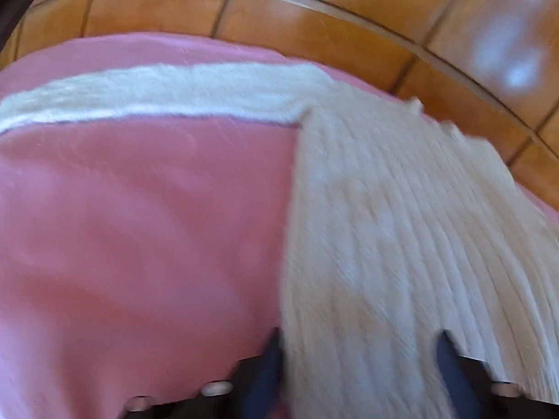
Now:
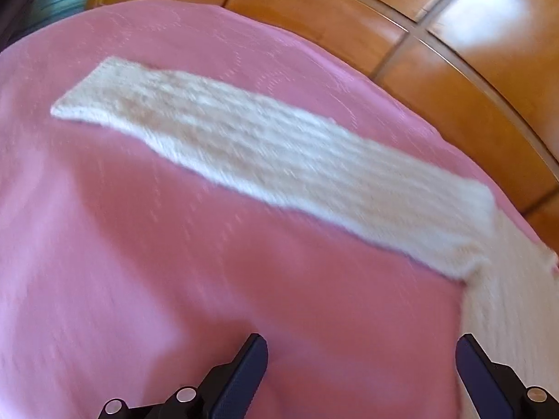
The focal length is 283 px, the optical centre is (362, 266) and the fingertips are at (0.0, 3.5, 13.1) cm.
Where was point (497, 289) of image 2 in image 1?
[334, 117]
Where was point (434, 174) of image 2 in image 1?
[255, 67]
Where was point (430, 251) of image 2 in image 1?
[256, 109]
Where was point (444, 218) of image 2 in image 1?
[268, 87]
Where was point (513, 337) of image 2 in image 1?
[366, 149]
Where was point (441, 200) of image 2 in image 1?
[264, 80]
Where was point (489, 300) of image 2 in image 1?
[324, 124]
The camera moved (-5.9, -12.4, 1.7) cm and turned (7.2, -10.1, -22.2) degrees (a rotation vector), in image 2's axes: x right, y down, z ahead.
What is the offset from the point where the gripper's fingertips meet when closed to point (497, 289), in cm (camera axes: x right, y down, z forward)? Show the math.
Same point in image 1: (334, 117)
Lens distortion: too large to triangulate
Depth ≈ 23.8 cm
Right of the camera ≈ 12.3 cm
Down from the camera ≈ 2.1 cm
Offset = (right, down, depth) − fingertips = (12.3, 2.1, 23.8) − (0.0, 3.5, 13.1) = (12.3, -1.4, 10.7) cm
Would closing now pinch that exact spot? no
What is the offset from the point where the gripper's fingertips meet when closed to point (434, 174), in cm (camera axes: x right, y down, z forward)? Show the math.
Same point in image 1: (255, 67)
Lens distortion: too large to triangulate
Depth ≈ 27.7 cm
Right of the camera ≈ 7.4 cm
Down from the camera ≈ -9.5 cm
Offset = (right, down, depth) − fingertips = (7.4, -9.5, 27.7) − (0.0, 3.5, 13.1) = (7.4, -13.0, 14.6) cm
Would closing now pinch that exact spot? no
